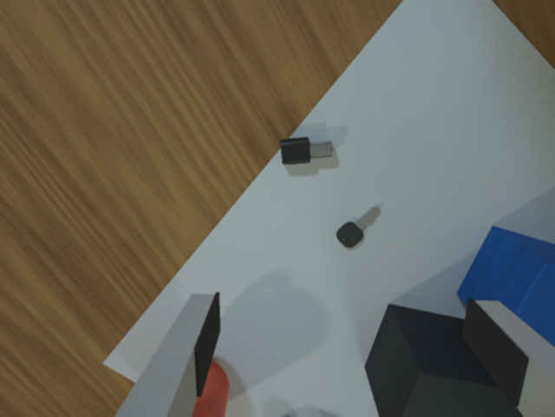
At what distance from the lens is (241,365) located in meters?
0.330

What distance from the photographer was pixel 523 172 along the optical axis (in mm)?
272

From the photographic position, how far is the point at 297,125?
0.858ft

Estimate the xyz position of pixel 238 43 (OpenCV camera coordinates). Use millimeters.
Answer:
(-25, -107, 244)

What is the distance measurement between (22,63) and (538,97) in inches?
13.70

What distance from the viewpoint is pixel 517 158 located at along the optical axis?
0.268m

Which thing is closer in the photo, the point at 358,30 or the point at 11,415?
the point at 358,30

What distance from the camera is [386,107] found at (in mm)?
257

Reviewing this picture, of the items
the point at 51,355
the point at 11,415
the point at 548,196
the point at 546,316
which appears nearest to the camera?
the point at 546,316

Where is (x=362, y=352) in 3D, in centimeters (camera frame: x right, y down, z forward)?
(7.4, 12.5, 32.5)

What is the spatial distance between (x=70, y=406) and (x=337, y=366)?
250 mm

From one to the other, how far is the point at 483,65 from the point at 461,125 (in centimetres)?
4.0

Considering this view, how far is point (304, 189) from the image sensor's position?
0.907 feet

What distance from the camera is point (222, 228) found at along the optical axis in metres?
0.287

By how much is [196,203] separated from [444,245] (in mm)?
194

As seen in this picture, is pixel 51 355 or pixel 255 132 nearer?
pixel 255 132

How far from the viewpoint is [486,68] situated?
9.77 inches
